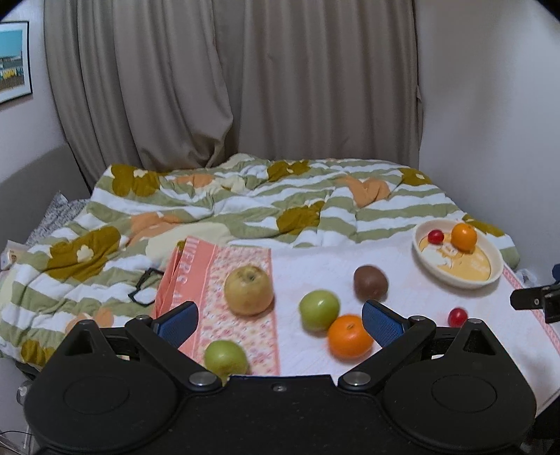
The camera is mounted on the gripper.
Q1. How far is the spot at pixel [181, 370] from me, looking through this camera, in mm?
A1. The spot at pixel [181, 370] is at a depth of 64 mm.

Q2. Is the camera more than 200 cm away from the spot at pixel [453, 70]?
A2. nope

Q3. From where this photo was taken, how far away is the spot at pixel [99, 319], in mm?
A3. In camera coordinates, the spot at pixel [99, 319] has a depth of 582 mm.

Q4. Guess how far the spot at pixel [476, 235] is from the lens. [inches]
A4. From the lens, the spot at pixel [476, 235] is about 16 in away.

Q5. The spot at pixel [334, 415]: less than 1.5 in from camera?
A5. nope

